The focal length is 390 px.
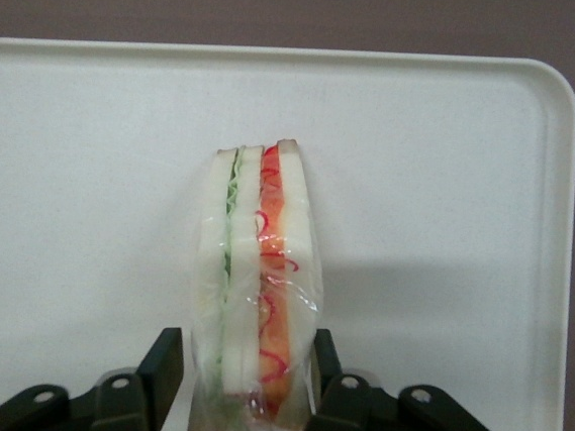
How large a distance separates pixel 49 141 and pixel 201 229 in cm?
12.0

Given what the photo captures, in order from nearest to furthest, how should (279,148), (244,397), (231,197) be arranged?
1. (244,397)
2. (231,197)
3. (279,148)

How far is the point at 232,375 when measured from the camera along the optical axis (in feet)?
0.428

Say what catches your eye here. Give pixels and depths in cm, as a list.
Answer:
- sandwich [254, 276]: 14.7 cm
- cream tray [73, 175]: 21.8 cm

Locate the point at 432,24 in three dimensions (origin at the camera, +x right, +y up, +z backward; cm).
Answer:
(8.5, 11.3, -23.3)

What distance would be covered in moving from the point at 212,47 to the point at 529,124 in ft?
0.634

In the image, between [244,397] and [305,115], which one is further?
[305,115]

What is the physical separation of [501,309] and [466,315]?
2.3cm

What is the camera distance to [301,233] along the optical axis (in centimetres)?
16.0

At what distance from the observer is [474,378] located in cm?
24.1

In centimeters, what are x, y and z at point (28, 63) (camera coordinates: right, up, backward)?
(-14.5, 8.5, -21.5)

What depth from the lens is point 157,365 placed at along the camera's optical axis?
0.129m

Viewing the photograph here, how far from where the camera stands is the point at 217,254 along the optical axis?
0.152 m

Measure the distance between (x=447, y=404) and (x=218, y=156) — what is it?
0.163 meters

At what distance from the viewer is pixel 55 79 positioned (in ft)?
0.710

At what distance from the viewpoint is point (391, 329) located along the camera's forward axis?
0.236m

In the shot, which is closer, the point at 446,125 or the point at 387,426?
the point at 387,426

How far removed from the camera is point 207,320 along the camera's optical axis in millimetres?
140
